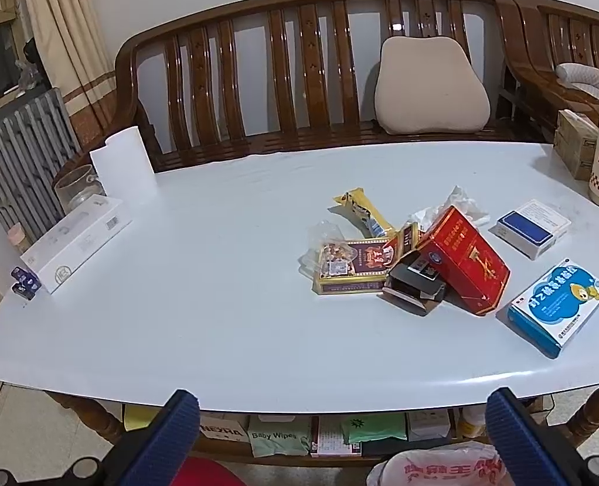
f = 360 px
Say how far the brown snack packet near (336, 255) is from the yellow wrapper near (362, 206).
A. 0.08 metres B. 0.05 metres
A
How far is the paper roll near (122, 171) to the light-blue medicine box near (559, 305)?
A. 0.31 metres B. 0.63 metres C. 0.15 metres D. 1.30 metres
B
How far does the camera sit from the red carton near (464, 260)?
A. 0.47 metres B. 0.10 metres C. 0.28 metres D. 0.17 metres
C
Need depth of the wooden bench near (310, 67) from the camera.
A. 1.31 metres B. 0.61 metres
A
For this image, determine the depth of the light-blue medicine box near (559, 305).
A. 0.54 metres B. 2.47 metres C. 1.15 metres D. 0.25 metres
D
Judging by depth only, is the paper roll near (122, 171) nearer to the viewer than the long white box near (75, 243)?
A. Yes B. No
B
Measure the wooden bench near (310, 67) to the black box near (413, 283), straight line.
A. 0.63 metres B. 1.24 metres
B
